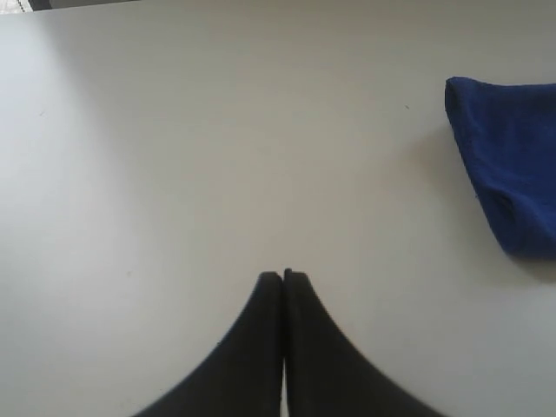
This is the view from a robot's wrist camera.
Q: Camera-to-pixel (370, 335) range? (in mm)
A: 238 mm.
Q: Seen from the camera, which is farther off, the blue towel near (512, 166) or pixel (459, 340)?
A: The blue towel near (512, 166).
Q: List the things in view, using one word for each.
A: Cloth, table, gripper
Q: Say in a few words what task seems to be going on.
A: Handling or folding a cloth.
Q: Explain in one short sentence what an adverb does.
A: An adverb modifies a verb, an adjective or another adverb.
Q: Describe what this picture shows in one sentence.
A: A dark gripper points over a mostly bare, pale tabletop with a folded blue cloth at the right edge.
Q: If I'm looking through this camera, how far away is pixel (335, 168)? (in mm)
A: 349 mm.
